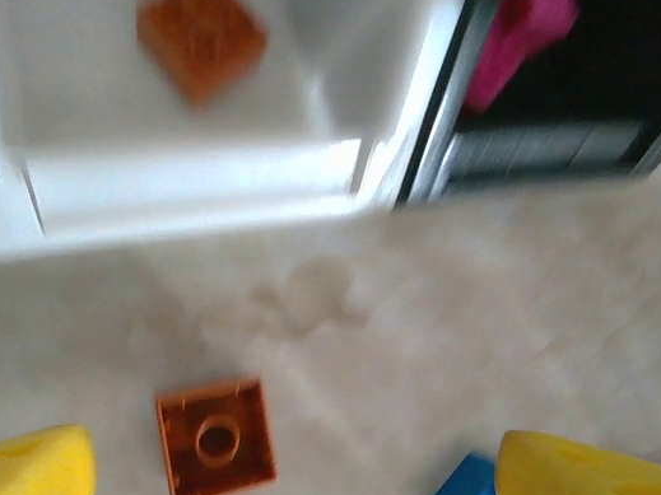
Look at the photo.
sensor-to-point column 206, row 342 distance ... 6.6 in
deeper object, point column 573, row 314 vs the orange lego at column 218, row 440 ... Point column 573, row 314
point column 82, row 295 depth value ... 6.1 in
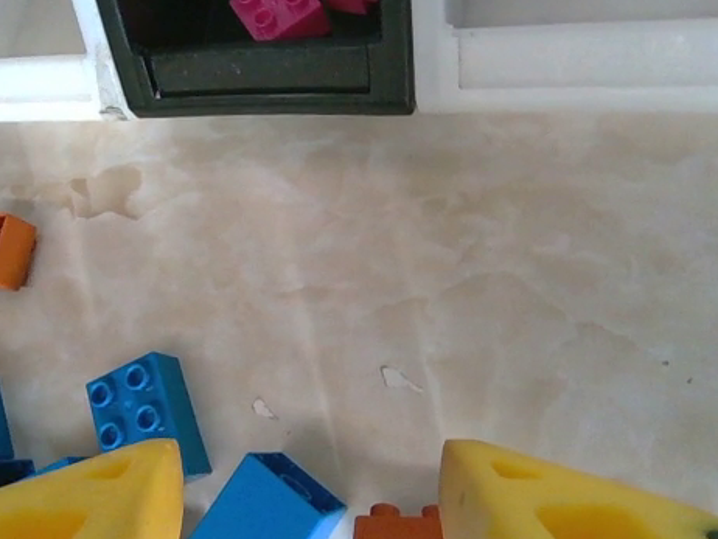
sensor-to-blue lego at column 263, row 528 distance ... 7.5 in
point column 564, row 413 depth value ... 8.3 in
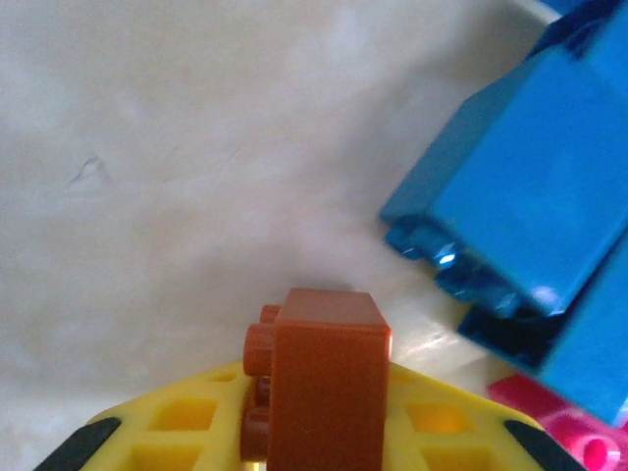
sensor-to-point column 189, row 115 distance ... 3.6 in
the orange-brown lego brick at column 329, row 378 depth value ... 2.4 in
